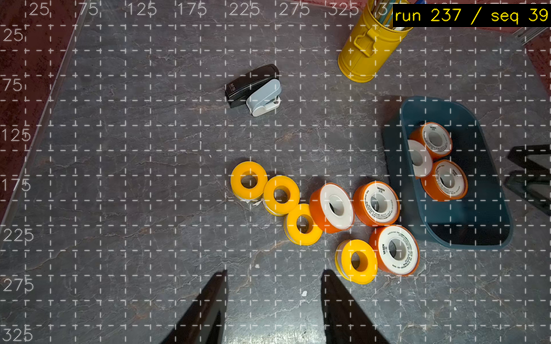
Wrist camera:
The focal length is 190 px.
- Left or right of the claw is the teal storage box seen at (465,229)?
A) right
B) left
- A
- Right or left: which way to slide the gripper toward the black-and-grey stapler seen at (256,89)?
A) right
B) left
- B
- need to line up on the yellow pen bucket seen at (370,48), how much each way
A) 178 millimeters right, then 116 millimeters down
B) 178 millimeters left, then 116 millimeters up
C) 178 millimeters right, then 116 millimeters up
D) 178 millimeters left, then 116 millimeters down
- C
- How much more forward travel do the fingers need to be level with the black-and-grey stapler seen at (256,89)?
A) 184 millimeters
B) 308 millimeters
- B
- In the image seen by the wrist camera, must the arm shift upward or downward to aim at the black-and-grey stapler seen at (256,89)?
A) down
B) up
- B
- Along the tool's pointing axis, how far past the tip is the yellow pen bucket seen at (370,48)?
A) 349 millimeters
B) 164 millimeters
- A
